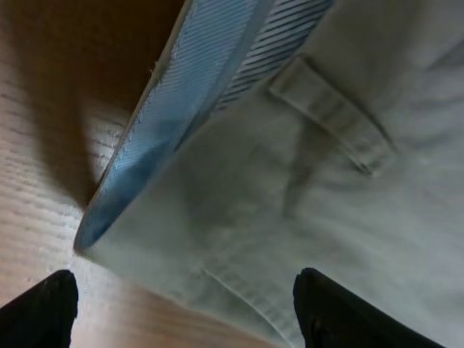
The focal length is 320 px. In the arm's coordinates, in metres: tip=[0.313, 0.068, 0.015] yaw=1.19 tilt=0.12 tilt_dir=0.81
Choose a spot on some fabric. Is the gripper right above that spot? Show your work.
Fabric: at (330, 179)
Where the gripper would land: (177, 230)
Gap right in the picture ≈ 0.054 m
Gap up in the picture ≈ 0.021 m
Picture right, in the arm's axes = (cos(yaw), sin(yaw)) = (cos(1.19), sin(1.19)) = (0.372, 0.928)
Picture up, in the arm's axes = (-sin(yaw), cos(yaw)) = (-0.928, 0.372)
Move = gap right · picture right + gap up · picture up = 0.054 · (0.372, 0.928) + 0.021 · (-0.928, 0.372) = (0.001, 0.058) m
Goal = tip + move = (0.313, 0.068) + (0.001, 0.058) = (0.314, 0.126) m
Length of the move = √(0.001² + 0.058²) = 0.058 m
Lined up (within 0.02 m)? 0.058 ≥ 0.02, so no
